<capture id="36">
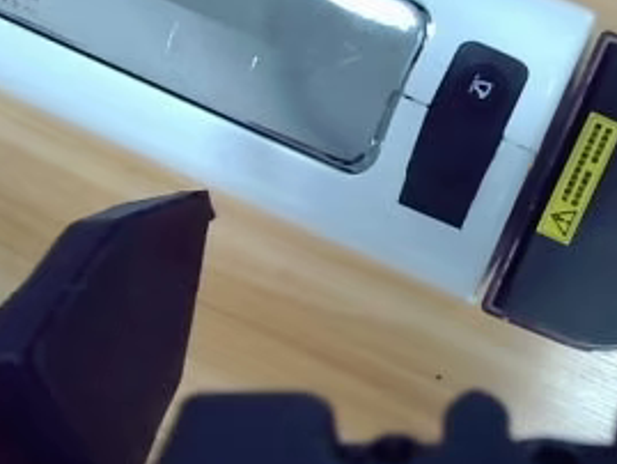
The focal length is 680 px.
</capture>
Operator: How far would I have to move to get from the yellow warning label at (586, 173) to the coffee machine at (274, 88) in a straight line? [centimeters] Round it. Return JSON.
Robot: {"result_cm": 11}
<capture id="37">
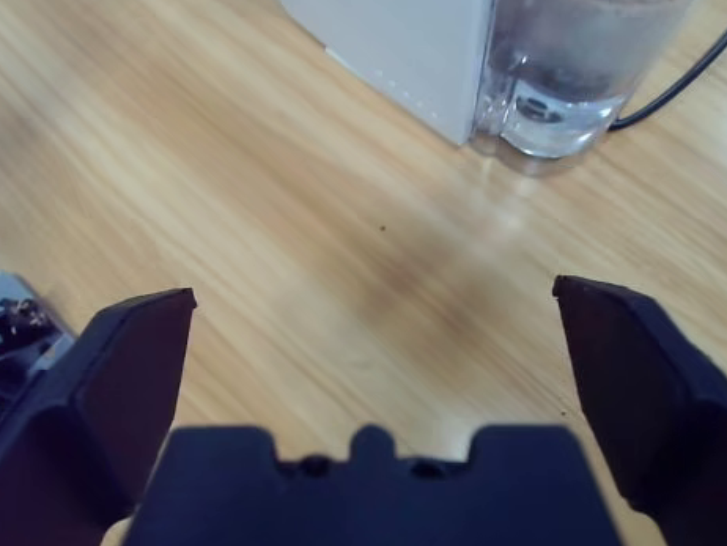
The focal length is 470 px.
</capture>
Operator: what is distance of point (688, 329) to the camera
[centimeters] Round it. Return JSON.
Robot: {"result_cm": 27}
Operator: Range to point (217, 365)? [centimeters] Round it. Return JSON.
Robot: {"result_cm": 30}
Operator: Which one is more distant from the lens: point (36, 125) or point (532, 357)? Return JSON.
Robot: {"result": "point (36, 125)"}
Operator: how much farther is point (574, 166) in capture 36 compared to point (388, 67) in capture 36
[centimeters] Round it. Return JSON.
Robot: {"result_cm": 3}
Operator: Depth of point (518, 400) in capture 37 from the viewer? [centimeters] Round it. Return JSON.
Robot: {"result_cm": 27}
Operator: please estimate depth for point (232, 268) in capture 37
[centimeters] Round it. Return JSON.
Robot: {"result_cm": 32}
